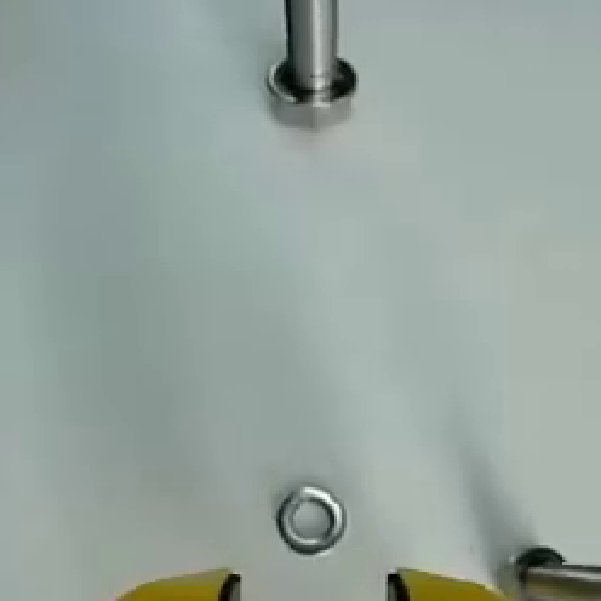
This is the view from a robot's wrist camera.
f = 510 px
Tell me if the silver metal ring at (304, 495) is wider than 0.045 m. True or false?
false
